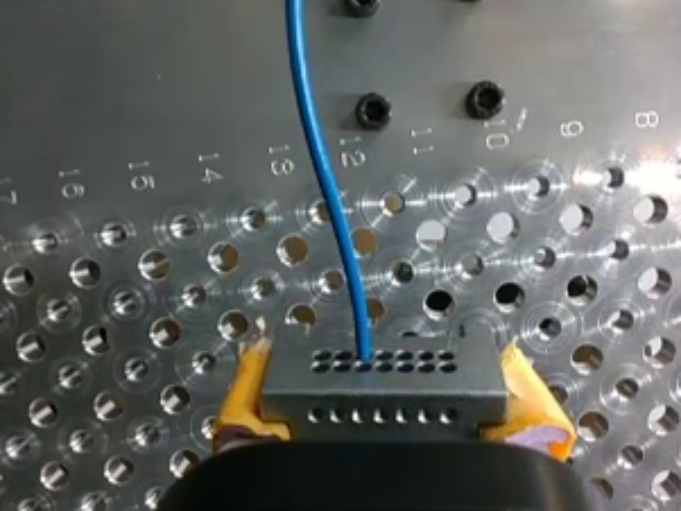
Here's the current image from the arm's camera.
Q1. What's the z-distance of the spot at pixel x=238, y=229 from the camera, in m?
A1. About 0.196 meters

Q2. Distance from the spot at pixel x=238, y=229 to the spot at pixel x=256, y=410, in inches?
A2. About 3.5 inches

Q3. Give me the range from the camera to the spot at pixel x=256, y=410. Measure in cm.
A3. About 11.5 centimeters

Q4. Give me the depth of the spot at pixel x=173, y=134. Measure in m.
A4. About 0.194 meters

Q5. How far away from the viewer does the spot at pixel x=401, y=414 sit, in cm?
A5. About 11.1 centimeters

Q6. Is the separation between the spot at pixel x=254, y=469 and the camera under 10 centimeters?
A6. Yes

